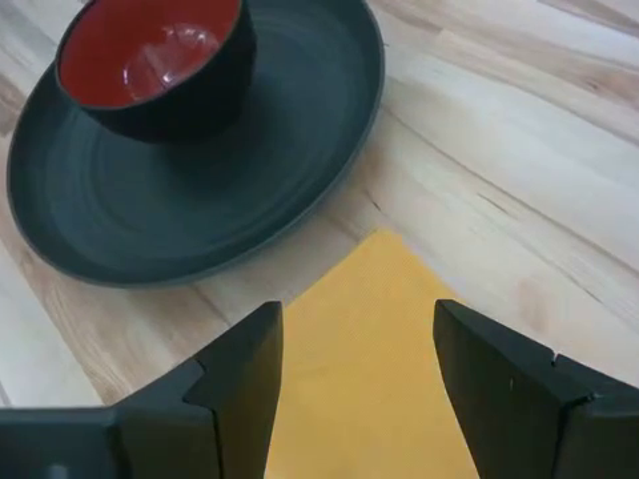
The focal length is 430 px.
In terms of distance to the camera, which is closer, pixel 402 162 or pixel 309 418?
pixel 309 418

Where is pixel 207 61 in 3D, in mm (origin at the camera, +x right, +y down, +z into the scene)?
(-55, -88, 213)

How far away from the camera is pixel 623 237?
7.93 inches

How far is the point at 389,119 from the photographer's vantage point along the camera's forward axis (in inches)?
10.31

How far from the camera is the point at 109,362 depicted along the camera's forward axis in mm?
240

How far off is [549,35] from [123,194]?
0.925 feet

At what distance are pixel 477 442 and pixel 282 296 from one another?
0.156 m

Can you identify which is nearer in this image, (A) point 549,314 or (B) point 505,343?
(B) point 505,343

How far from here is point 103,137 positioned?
0.304 m

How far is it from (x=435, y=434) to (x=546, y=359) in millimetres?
120

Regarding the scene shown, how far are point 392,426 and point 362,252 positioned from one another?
3.19 inches

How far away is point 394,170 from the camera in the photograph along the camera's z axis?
0.246 meters

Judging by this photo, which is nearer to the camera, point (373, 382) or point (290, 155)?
point (373, 382)

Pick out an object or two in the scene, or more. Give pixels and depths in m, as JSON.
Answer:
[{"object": "napkin", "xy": [356, 347], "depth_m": 0.195}]

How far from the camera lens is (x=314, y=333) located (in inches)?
7.93

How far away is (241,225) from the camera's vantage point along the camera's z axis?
0.248 metres

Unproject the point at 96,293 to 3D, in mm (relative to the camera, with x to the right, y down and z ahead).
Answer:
(-136, 33, 261)

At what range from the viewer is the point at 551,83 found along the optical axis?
245mm
